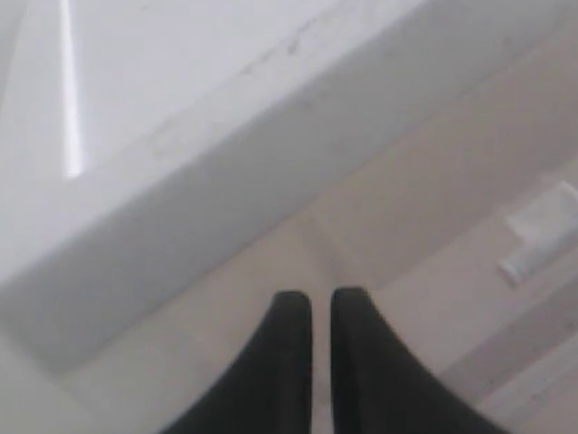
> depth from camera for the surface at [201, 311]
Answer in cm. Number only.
12.8
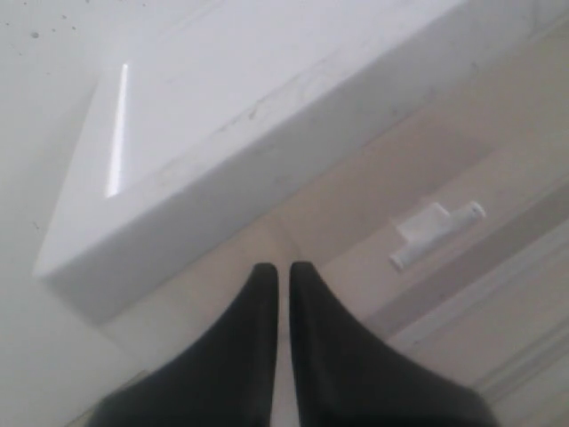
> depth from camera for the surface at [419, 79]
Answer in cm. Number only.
10.9
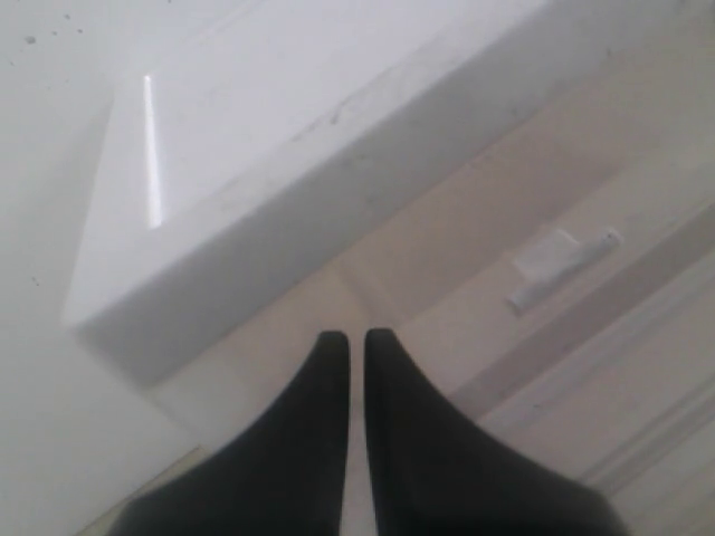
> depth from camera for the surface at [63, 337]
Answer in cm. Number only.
35.3
